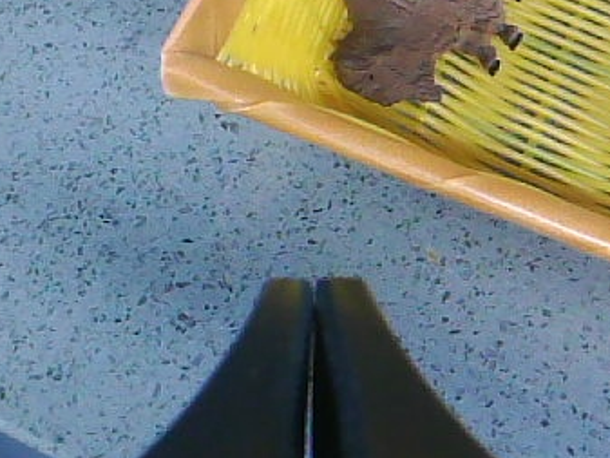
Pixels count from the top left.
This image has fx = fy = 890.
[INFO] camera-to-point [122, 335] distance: 28.4cm
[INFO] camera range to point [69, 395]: 27.8cm
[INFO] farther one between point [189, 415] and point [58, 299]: point [58, 299]
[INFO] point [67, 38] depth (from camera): 31.9cm
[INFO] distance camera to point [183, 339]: 28.4cm
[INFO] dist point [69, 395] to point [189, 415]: 20.7cm
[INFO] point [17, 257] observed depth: 29.3cm
